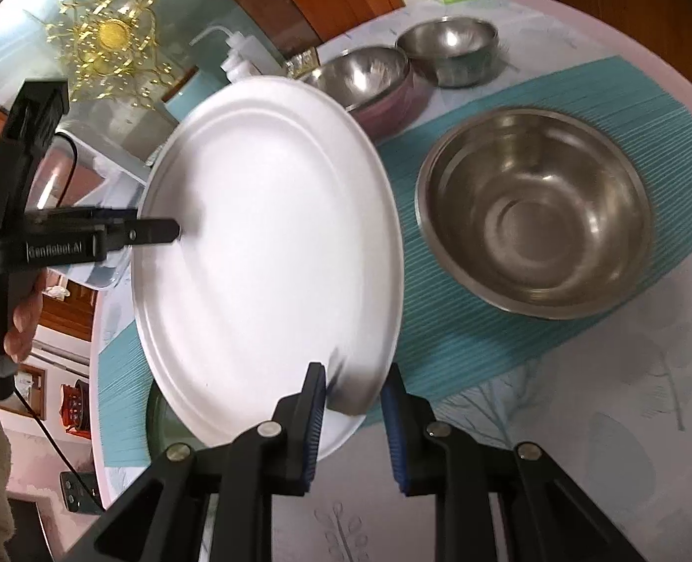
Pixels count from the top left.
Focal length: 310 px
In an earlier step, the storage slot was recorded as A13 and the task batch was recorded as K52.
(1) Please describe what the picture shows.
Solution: The picture shows a white oval plate raised above a table with a teal mat, metal bowls and various household items, with black gripper devices in view.
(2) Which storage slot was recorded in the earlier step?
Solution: Slot A13
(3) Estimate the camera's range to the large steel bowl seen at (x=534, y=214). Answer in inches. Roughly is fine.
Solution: 7 inches
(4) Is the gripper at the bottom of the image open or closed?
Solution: The gripper's jaws are open, with a visible gap between them.
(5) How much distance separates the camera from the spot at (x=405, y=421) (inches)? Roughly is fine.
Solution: 3 inches
